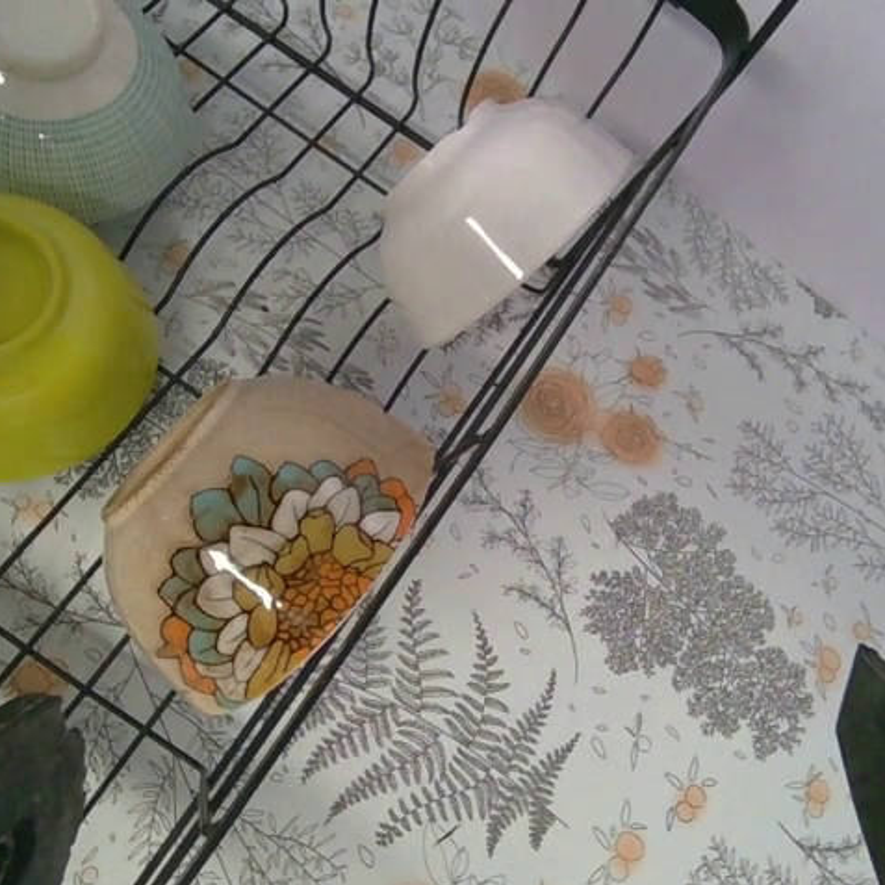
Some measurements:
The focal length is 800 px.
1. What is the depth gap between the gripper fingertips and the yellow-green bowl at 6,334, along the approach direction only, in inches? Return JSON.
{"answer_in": 7.4}
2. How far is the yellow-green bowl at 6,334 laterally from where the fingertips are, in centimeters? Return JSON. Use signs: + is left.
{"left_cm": 15.7}
